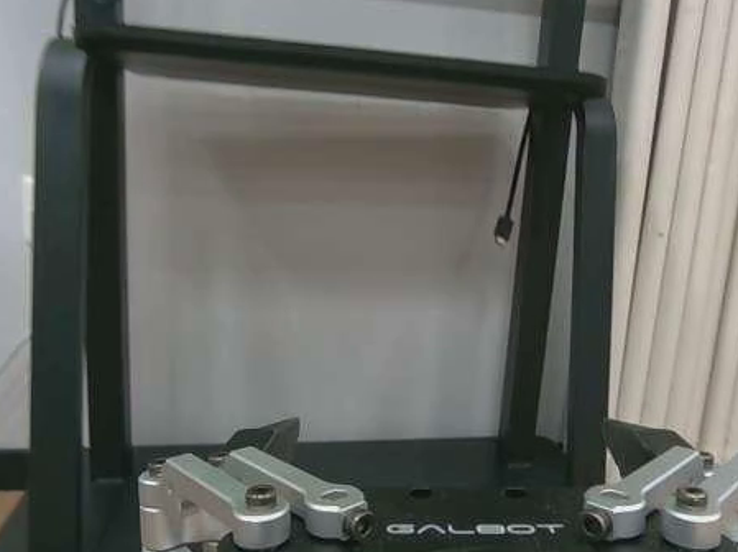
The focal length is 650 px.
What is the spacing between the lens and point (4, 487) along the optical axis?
92.6 centimetres

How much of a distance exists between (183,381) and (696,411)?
0.717 m

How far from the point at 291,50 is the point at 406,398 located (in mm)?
571

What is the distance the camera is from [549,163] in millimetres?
791

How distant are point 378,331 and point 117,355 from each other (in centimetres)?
35.2

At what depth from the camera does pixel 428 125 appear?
2.893 feet

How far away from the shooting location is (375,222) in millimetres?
906

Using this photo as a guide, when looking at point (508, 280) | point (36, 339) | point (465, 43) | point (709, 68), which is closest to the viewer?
point (36, 339)

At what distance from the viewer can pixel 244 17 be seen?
834 mm

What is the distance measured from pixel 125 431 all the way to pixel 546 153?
62.0cm

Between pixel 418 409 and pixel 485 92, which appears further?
pixel 418 409

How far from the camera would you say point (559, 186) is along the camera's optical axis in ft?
2.599

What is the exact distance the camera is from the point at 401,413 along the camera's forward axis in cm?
97.1

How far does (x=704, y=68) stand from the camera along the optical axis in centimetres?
75.4

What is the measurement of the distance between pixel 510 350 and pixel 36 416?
56.0cm

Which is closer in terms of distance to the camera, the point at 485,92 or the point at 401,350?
the point at 485,92

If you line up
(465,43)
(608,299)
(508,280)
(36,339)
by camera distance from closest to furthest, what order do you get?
(36,339) < (608,299) < (465,43) < (508,280)

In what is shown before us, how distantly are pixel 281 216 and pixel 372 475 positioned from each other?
36.9cm

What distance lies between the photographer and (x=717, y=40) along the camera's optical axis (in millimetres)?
748

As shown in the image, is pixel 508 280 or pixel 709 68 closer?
pixel 709 68

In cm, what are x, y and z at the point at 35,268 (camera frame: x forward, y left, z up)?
(59.3, 29.5, 0.6)

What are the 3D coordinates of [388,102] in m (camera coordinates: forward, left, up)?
(0.870, -0.028, 0.234)

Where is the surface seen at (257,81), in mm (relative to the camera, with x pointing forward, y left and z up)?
(710, 120, 211)
